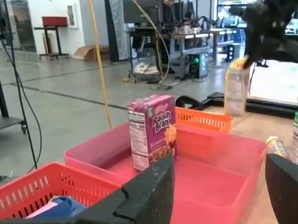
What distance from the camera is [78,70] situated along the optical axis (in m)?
5.517

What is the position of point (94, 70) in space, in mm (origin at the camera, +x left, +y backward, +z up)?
(1050, -5510, 837)

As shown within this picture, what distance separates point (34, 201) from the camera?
0.360 m

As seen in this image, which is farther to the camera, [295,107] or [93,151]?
[295,107]

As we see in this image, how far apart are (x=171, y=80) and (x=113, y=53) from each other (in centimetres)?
183.2

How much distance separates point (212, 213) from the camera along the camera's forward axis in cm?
25.3

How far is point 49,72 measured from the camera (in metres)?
5.492

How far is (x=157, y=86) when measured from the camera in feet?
14.021

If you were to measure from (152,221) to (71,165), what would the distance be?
1.058 ft

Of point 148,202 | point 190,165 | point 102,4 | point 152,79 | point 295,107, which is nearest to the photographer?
point 148,202

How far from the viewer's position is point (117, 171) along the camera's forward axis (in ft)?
1.483

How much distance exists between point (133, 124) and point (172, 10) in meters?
4.239

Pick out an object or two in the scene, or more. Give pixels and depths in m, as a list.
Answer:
- purple carton [152, 131]: 0.406 m
- pink tray [208, 188]: 0.393 m

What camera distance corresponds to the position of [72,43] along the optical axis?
6.106 metres

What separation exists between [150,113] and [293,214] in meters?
0.328

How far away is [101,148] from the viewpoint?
0.443 metres

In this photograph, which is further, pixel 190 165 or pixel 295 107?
pixel 295 107

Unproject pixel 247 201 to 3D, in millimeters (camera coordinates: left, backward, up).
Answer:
(-133, -335, -122)
